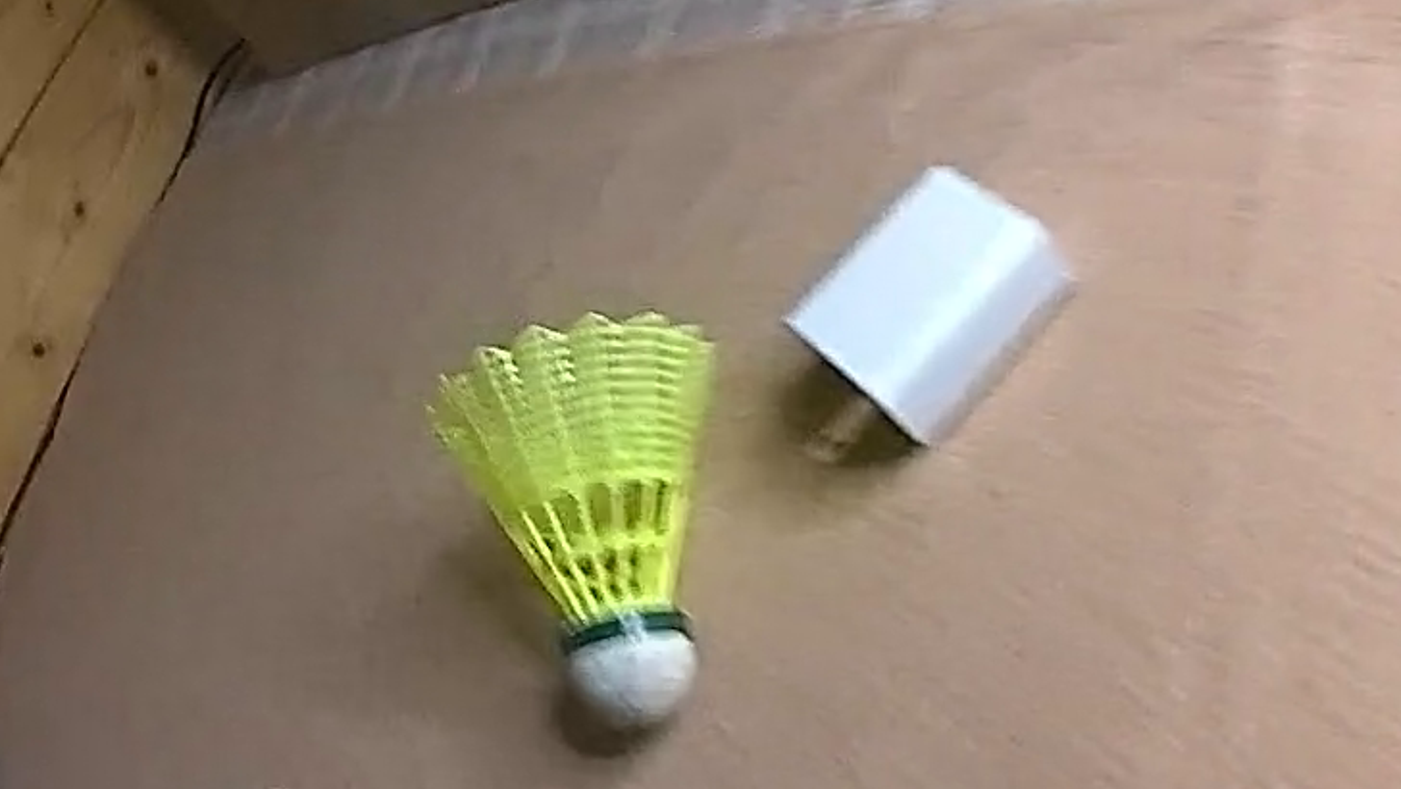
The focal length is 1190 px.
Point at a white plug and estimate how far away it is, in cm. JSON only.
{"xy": [930, 308], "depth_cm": 22.2}
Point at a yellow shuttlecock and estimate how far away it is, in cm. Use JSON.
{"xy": [578, 430], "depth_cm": 24.4}
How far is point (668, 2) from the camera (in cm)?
36.0
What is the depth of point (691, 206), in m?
0.310
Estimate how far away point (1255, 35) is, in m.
0.225
